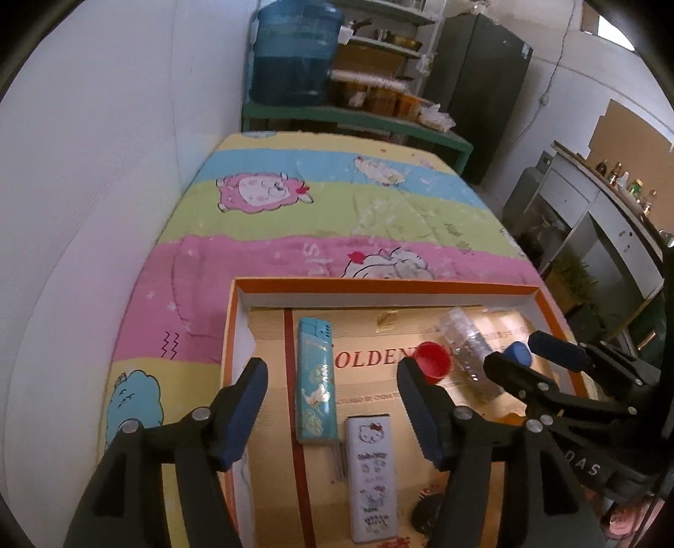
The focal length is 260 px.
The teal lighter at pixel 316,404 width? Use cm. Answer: 2.2
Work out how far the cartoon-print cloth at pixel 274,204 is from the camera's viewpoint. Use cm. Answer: 27.5
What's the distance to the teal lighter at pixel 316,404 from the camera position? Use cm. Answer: 13.4
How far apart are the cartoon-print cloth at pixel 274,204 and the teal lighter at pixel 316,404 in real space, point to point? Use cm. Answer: 22.3
